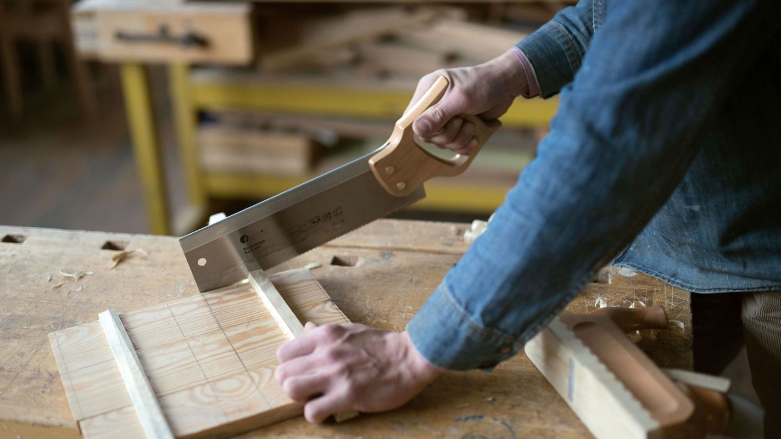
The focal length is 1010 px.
Prompt: Distance of the rolled denim cuff at (457, 336) from the lens?
a: 1.10 metres b: 1.55 metres c: 2.19 metres
Response: a

Prompt: Check the length of the hand saw.
a: 0.43 metres b: 0.69 metres c: 1.08 metres
Response: a

Prompt: Estimate the true distance between the hand saw at (324, 205) and the rolled denim cuff at (457, 336).
a: 2.00 metres b: 1.06 metres c: 0.30 metres d: 0.56 metres
Response: c

Prompt: How far from the camera would you say the hand saw is?
a: 5.20 metres b: 2.60 metres c: 0.65 metres d: 1.30 metres
Response: d

